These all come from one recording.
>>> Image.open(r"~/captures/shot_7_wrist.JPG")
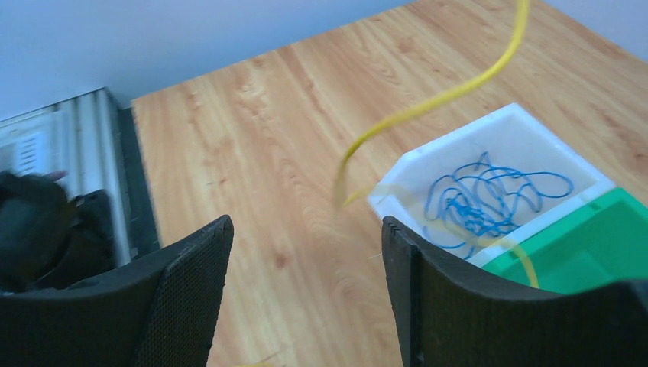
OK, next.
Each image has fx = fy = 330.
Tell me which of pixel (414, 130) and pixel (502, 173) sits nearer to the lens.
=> pixel (502, 173)
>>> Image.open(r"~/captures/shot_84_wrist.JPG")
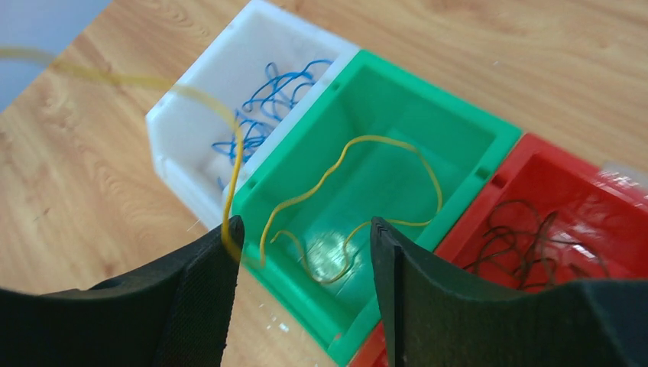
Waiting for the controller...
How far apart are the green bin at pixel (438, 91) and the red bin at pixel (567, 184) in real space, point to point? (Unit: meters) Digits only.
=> 0.089
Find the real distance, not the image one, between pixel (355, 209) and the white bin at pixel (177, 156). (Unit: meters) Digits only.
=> 0.174
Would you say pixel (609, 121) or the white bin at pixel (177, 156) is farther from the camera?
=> white bin at pixel (177, 156)
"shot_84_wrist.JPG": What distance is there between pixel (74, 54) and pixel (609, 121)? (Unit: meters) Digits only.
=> 0.635
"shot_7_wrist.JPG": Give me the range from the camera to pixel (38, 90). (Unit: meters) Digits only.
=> 0.484
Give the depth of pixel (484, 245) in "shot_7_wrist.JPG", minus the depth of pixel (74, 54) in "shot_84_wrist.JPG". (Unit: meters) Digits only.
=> -0.136
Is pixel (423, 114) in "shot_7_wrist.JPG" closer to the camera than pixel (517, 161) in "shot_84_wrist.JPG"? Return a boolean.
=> false
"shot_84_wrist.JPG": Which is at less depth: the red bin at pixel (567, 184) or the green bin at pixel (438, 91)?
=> red bin
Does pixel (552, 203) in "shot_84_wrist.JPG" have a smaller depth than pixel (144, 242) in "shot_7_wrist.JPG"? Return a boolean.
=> true
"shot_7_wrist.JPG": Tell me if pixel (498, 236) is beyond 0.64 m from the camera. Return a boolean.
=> false
